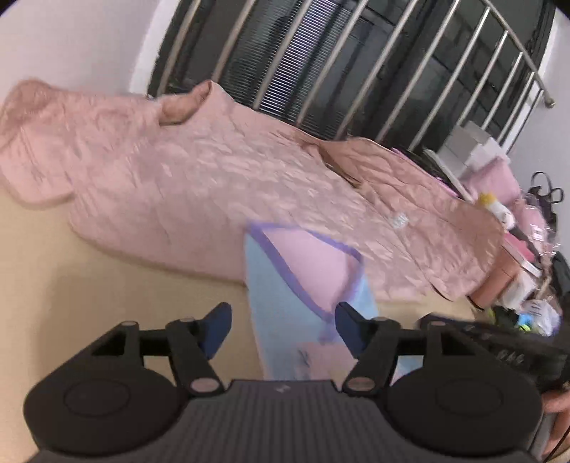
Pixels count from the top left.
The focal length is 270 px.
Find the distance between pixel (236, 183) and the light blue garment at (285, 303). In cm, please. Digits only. 22.1
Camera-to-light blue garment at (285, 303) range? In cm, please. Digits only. 24.0
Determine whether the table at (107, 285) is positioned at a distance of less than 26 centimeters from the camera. yes
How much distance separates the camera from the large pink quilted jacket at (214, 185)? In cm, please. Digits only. 35.6
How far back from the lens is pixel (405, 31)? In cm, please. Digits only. 60.6
